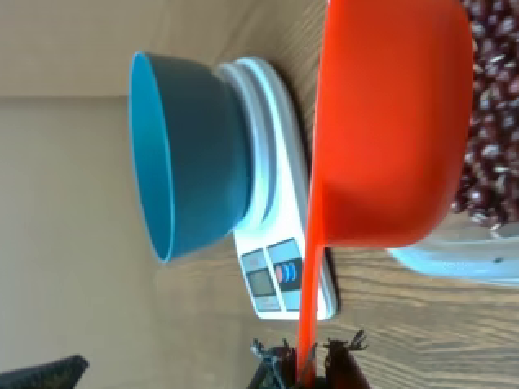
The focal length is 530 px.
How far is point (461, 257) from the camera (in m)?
0.151
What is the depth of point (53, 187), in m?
1.094
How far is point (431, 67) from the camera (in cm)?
9.3
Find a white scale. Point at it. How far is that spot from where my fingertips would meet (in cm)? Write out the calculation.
Where the fingertips would meet: pixel (322, 377), depth ≈ 9.5 cm
White scale: pixel (271, 228), depth ≈ 41.8 cm
Forward = object depth - fingertip depth = 41.8 - 9.5 = 32.3 cm
Right of the fingertips ≈ -4.1 cm
Down from the fingertips ≈ 0.1 cm
Straight-line distance = √(forward² + right² + down²) = √(32.3² + (-4.1)² + 0.1²) = 32.6 cm
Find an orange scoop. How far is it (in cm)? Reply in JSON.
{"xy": [395, 89], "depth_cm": 9.2}
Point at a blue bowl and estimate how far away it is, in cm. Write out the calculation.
Pixel: (191, 157)
Edges: (182, 60), (200, 247)
Apparent size = √((200 - 182)² + (247 - 60)²) = 188 px
Physical size ≈ 13.8 cm
Distance from the camera = focal length · physical size / apparent size = 530 · 13.8 / 188 = 38.9 cm
